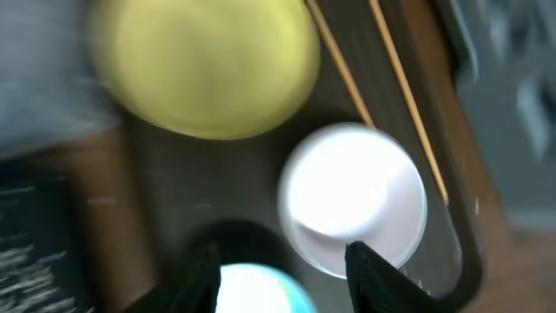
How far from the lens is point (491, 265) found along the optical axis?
0.962ft

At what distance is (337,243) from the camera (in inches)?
10.19

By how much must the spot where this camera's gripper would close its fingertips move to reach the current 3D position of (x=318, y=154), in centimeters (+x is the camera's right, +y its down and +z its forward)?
(3.7, -3.6, 17.1)

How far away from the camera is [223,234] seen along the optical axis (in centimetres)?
25.7

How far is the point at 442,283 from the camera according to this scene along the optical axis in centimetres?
28.1

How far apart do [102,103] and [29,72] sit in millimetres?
72

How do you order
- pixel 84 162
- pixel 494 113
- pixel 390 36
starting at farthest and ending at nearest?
pixel 390 36 → pixel 494 113 → pixel 84 162

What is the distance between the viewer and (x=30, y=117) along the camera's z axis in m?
0.240

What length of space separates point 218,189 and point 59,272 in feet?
0.481

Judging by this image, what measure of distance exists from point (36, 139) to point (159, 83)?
113 millimetres

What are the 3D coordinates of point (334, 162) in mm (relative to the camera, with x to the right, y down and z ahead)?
(52, 5, 269)

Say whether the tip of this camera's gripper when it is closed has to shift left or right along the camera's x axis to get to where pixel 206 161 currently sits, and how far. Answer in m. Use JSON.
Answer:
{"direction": "left", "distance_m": 0.068}

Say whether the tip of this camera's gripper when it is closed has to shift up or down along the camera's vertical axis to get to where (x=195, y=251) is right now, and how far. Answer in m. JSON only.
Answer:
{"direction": "down", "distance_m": 0.051}

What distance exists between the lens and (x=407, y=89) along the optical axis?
0.300 metres

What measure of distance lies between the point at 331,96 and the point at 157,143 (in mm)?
175

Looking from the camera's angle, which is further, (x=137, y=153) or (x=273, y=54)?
(x=273, y=54)

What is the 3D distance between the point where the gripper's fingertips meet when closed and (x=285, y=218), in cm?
15.6

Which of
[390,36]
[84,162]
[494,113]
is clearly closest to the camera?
[84,162]

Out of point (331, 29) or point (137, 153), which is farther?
point (331, 29)

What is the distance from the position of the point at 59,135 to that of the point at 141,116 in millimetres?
70

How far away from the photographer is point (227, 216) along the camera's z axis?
25.9cm

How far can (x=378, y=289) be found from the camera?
0.211 ft

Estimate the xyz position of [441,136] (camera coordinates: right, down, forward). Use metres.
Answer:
(0.171, -0.022, 0.298)

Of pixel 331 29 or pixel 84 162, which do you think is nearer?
pixel 84 162

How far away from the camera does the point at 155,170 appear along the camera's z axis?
0.256 meters

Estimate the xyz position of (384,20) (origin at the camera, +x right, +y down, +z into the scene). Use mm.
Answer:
(115, -150, 308)

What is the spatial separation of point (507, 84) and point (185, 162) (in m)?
0.307
